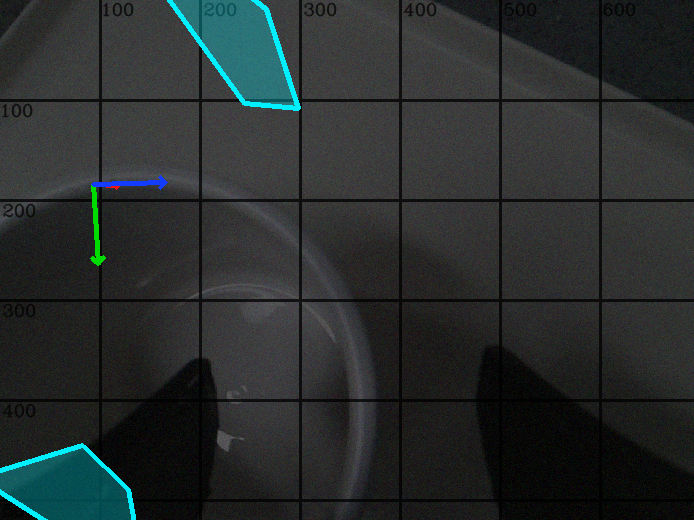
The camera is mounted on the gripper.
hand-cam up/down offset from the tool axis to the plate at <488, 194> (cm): up: 2.4
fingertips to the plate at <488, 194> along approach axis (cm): 8.0
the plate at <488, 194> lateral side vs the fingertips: right
